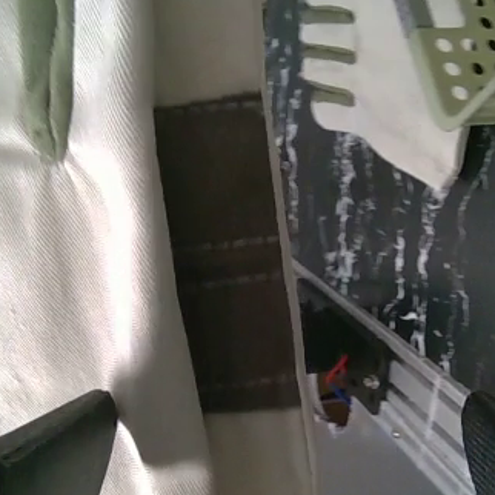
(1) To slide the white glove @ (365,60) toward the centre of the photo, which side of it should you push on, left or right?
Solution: Right.
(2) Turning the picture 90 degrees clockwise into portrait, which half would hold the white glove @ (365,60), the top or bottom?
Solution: Bottom.
